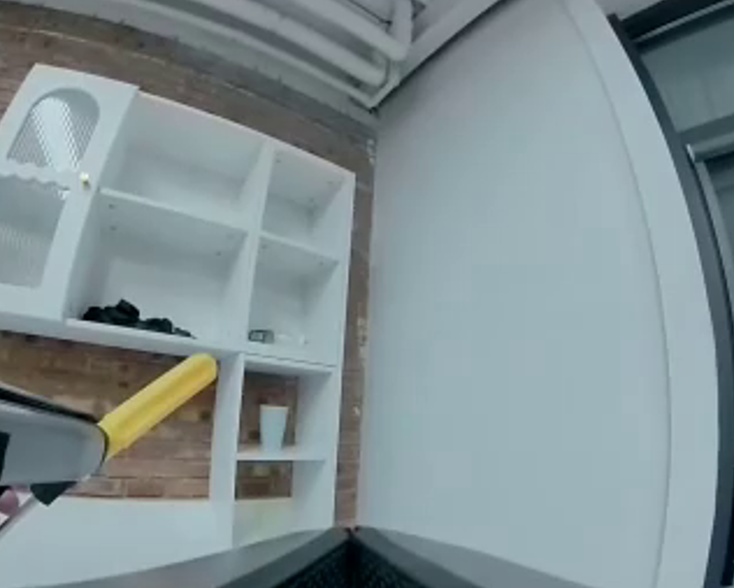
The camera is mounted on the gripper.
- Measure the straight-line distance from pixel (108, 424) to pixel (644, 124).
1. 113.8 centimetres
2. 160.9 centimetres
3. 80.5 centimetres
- 1
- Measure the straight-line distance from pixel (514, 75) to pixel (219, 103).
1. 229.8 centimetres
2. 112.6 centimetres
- 2
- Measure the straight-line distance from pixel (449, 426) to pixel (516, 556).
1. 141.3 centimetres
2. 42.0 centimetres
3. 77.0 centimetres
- 2
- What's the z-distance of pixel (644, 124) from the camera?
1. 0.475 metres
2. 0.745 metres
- 2
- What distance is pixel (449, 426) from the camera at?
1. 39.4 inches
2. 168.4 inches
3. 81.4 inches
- 1
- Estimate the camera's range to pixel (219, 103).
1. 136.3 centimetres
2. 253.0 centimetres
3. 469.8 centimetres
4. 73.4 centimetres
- 1
